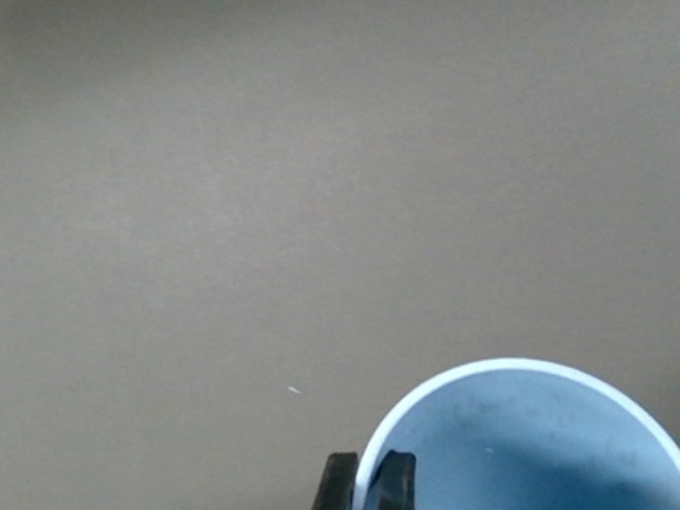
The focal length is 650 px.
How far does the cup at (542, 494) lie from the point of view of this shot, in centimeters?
17.8 centimeters

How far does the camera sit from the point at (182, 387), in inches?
20.4 inches

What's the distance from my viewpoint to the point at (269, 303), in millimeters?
497 millimeters

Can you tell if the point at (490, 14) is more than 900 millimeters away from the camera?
No

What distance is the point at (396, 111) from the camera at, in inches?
18.3 inches

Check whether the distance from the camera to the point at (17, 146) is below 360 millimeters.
No

